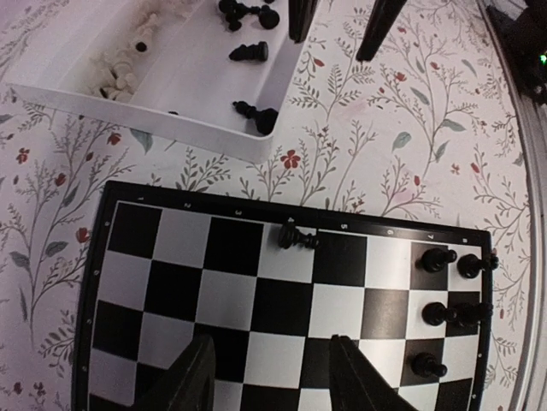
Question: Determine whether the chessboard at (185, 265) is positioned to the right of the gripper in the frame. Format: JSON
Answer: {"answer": false}

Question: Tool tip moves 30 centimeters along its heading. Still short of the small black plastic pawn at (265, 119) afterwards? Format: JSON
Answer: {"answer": false}

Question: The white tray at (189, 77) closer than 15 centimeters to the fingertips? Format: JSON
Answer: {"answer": false}

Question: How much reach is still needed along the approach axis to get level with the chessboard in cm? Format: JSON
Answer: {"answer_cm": 6.7}

